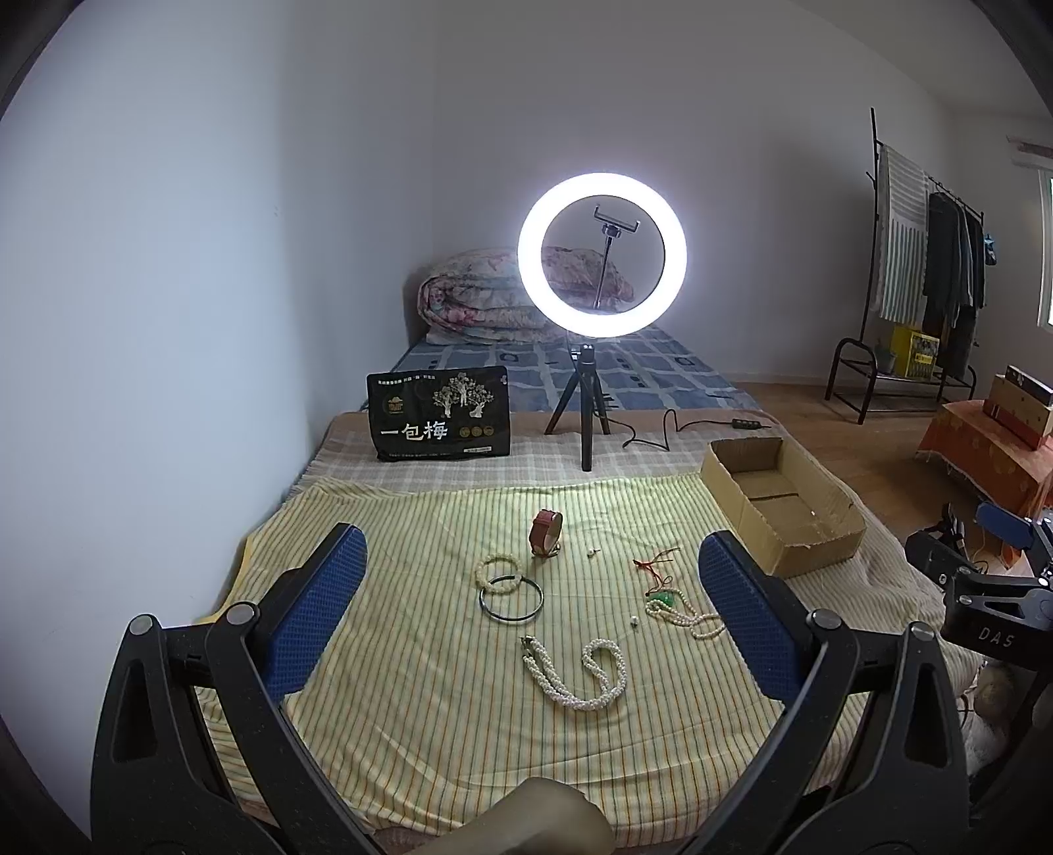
[request] Planning a pinch grasp on the black snack bag: how wide is it? Report lengths in m.
[reply] 0.146
[request] Figure out the length of the black snack bag. Report lengths in m.
[reply] 0.237
[request] Distance from camera: which is greater, the red watch strap or the yellow striped cloth?
[reply] red watch strap
[request] What's the distance from my viewpoint to the black snack bag? Report lengths in m.
[reply] 0.658
